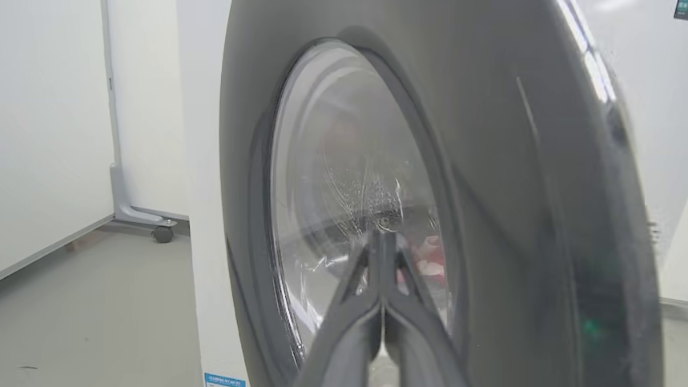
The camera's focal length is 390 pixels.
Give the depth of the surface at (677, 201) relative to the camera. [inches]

14.9

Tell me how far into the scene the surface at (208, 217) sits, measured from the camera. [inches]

20.2

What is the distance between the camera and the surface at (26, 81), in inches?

36.4

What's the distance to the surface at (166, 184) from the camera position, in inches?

49.1

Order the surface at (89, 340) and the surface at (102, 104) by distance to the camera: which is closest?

surface at (89, 340)

